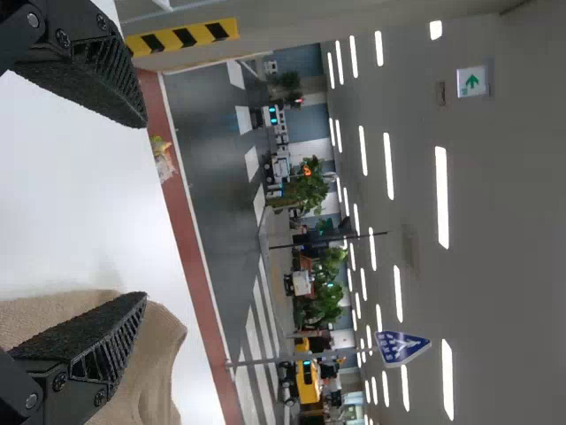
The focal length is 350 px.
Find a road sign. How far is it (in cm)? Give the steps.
Pixel: (400, 347)
Opposite edges: (380, 349), (427, 349)
Apparent size = 427 - 380 = 47 px
Physical size ≈ 43.1 cm
Distance = focal length · physical size / apparent size = 350 · 43.1 / 47 = 321.0 cm
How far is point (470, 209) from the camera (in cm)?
355.6
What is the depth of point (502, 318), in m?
3.220
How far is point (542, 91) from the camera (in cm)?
227.8
